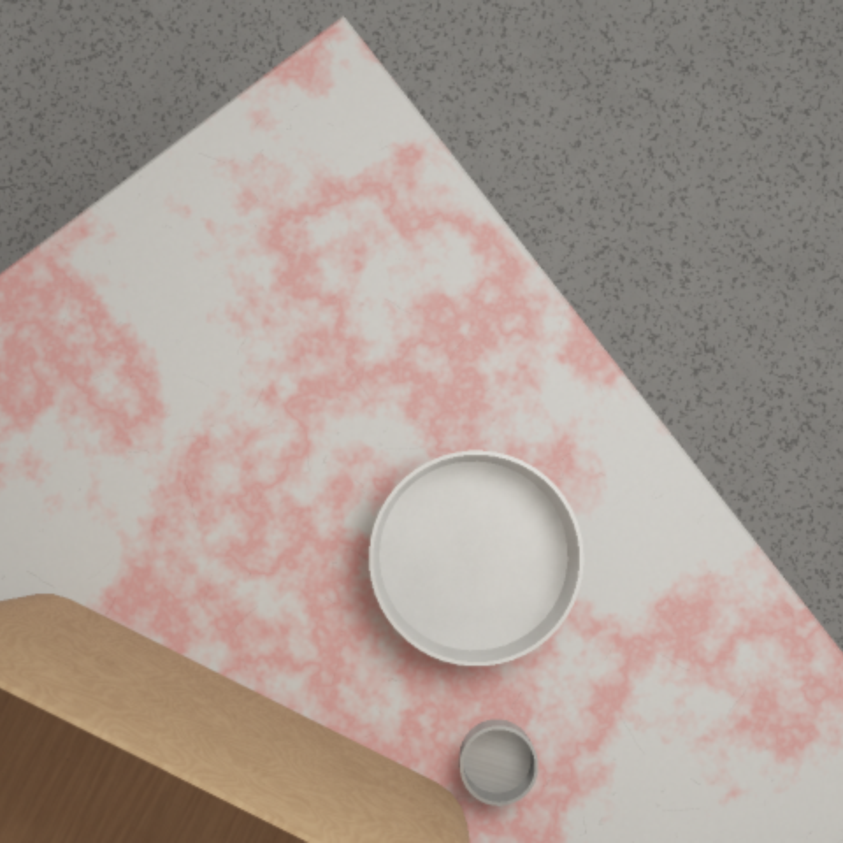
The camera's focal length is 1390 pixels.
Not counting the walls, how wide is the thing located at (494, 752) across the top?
40 millimetres.
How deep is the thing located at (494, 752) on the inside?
25 millimetres.
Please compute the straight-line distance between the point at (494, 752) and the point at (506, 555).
112 millimetres.
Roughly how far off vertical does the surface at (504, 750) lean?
90°.
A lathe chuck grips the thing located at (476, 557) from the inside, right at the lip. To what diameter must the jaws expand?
113 millimetres.
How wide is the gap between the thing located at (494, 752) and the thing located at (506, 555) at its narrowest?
36 millimetres.
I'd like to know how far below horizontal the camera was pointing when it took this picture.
86°.
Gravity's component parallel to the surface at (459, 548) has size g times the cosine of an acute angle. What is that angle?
90°.
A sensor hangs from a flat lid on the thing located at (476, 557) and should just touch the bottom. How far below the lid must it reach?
46 millimetres.
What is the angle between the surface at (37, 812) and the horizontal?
0°.
